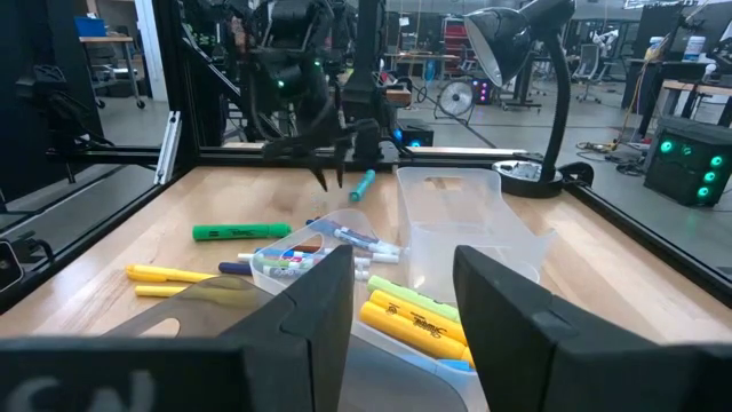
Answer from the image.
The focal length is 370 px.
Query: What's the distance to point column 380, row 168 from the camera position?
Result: 30.1 inches
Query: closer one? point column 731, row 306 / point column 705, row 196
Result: point column 731, row 306
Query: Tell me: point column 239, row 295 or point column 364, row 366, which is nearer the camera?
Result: point column 364, row 366
